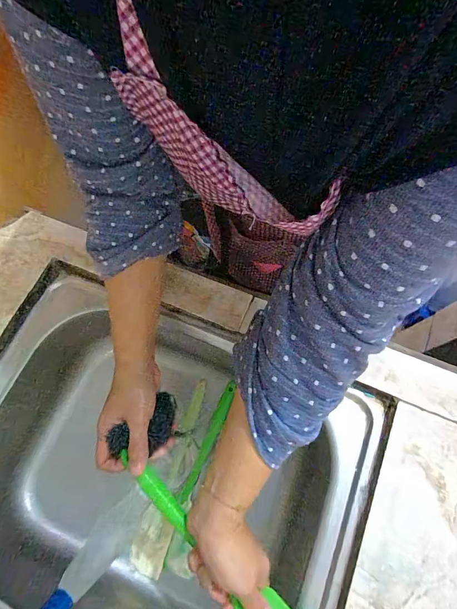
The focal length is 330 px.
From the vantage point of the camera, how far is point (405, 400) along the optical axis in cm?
39.5

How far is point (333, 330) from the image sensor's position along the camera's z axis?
244 millimetres

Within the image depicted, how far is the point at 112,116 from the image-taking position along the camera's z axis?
26.2 cm

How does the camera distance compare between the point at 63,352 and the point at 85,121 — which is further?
the point at 63,352

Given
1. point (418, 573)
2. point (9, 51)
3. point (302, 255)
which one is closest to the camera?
point (302, 255)

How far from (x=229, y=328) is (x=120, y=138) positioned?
0.809 ft

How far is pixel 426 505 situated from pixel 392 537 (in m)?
0.05

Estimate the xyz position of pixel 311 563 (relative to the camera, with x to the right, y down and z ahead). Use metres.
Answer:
(0.093, 0.290, 0.371)

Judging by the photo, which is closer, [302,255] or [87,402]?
[302,255]

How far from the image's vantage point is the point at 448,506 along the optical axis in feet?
1.17

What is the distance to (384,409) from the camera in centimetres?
40.4

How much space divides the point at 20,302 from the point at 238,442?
14.13 inches

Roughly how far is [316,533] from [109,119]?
471 millimetres

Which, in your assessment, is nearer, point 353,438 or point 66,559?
point 353,438

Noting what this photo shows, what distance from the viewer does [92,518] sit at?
0.52 m

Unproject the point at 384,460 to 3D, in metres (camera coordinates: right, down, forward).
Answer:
(0.179, 0.179, 0.380)

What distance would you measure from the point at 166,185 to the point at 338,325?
0.740 feet

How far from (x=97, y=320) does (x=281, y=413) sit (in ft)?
1.16

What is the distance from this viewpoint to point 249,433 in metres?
0.29

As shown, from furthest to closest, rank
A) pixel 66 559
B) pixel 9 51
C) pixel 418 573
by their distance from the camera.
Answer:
pixel 9 51 → pixel 66 559 → pixel 418 573

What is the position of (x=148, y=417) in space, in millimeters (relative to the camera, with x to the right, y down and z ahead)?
(-90, 127, 372)

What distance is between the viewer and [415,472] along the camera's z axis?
370mm

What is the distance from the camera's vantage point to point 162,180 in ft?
1.11
